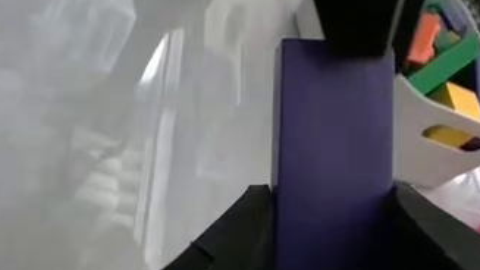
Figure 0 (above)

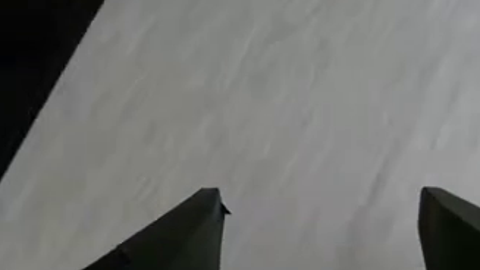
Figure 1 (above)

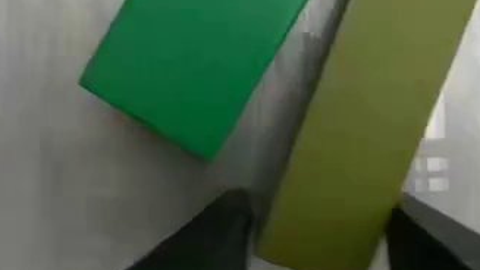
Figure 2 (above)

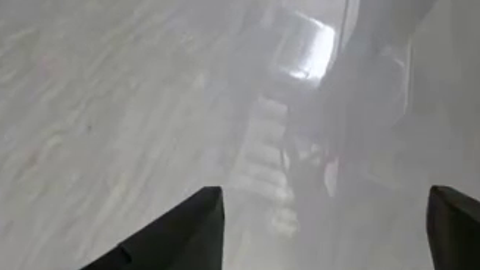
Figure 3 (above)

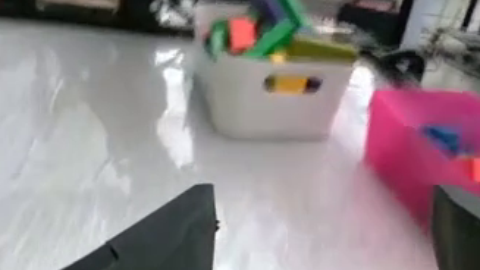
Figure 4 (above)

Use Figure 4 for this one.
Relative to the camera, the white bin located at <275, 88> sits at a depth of 44.2 cm.
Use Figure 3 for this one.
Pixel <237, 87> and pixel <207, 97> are 2.0 cm apart.
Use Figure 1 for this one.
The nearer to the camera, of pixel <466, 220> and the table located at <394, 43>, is pixel <466, 220>.
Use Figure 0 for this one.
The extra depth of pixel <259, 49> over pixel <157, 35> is 4.8 cm.
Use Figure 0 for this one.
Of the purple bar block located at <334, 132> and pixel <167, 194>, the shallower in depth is the purple bar block located at <334, 132>.
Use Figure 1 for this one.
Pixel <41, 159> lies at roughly 25.8 cm from the camera.
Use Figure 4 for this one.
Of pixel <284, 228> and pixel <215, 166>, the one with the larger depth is pixel <215, 166>.
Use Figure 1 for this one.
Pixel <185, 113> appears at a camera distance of 23.5 cm.
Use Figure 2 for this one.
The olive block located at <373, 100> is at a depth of 8.8 cm.
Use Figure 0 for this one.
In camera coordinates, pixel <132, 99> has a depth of 27.7 cm.
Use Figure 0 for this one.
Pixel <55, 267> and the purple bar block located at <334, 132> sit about 15.2 cm from each other.
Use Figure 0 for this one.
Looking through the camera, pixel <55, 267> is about 20.2 cm away.
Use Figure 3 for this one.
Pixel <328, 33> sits 31.4 cm from the camera.
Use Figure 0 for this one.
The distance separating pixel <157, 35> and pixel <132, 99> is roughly 6.3 cm.
